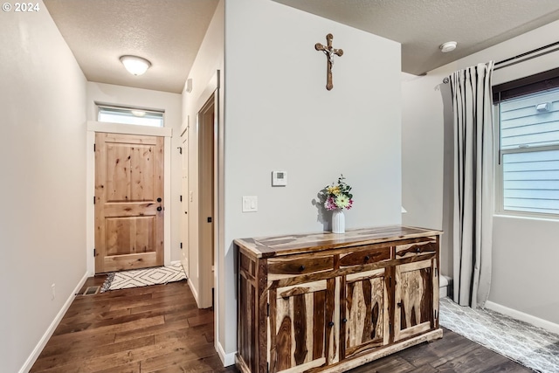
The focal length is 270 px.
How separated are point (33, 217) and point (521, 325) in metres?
4.21

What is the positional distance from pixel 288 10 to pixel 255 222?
1.70 metres

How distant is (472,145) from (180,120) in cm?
399

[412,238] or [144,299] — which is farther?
[144,299]

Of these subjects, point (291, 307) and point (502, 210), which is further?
point (502, 210)

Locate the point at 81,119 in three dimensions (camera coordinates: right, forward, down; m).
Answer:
(-2.59, 3.60, -0.88)

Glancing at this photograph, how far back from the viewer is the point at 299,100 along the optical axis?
2.25 meters

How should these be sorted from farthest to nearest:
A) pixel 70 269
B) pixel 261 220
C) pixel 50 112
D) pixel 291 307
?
1. pixel 70 269
2. pixel 50 112
3. pixel 261 220
4. pixel 291 307

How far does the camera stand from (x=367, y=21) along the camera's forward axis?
7.85 ft

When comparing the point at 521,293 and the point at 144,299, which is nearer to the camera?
the point at 521,293

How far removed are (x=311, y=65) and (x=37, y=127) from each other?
225 cm

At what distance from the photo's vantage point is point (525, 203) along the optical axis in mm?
2682

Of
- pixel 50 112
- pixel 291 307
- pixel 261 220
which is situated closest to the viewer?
pixel 291 307

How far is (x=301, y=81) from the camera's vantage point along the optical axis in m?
2.26

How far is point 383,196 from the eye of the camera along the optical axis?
266 centimetres

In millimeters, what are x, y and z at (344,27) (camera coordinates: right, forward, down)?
(581, 2455, -1419)

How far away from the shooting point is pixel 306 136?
7.48 ft

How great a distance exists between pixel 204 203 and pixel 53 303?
1.59m

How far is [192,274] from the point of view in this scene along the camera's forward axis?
333 centimetres

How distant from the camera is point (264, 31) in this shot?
210cm

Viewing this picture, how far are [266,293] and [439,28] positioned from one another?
274 cm

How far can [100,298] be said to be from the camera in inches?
124

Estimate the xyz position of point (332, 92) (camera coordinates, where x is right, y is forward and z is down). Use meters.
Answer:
(0.46, 2.40, -0.82)
